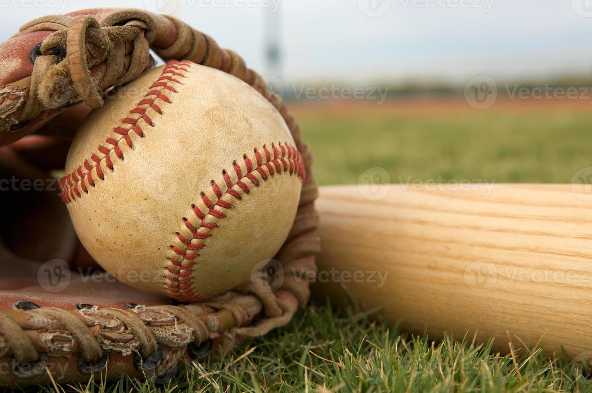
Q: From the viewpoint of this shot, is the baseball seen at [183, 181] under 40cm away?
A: yes
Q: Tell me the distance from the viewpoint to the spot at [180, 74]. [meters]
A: 0.244m.
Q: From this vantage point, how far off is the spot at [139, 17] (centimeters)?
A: Roughly 24.2cm from the viewpoint.
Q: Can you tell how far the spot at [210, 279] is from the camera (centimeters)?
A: About 24.3cm from the camera.
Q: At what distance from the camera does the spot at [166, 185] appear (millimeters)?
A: 227mm, roughly.
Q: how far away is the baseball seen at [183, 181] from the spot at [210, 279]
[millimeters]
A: 35mm or so.
